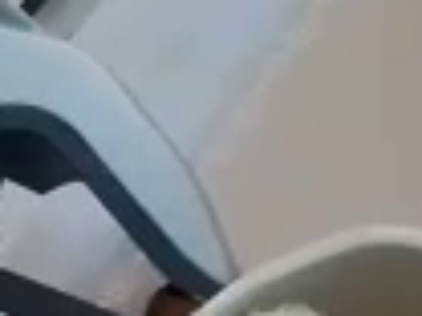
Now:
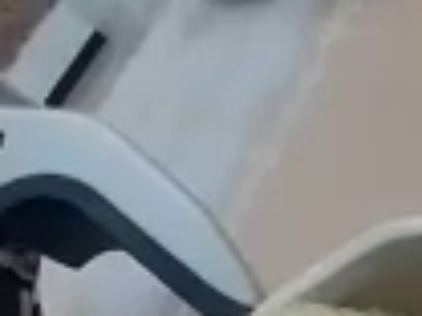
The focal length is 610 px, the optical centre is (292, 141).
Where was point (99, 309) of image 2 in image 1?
[52, 241]
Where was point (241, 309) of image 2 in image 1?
[210, 284]
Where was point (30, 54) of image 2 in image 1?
out of view
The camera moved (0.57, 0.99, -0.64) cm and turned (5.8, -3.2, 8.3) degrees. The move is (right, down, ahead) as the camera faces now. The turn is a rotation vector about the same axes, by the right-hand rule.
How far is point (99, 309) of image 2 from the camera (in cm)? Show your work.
Match in image 1: (52, 241)
Lens distortion: too large to triangulate
Estimated depth ≈ 32.3 cm
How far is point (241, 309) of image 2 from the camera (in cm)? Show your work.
Match in image 1: (210, 284)
Lens distortion: small
Without the rotation = (210, 284) rotated by (-5.8, 3.2, -8.3) degrees = (269, 358)
Disparity in y = 358 - 309 = 49 px
Pixels from centre = 358 - 141 = 217 px
Depth = (focal length · move down - pixels from centre · move ahead) / disparity = (610 · 0.99 - 217 · (-0.64)) / 49 = (603.9 - (-138.88)) / 49 = 742.78 / 49 = 15.2 cm
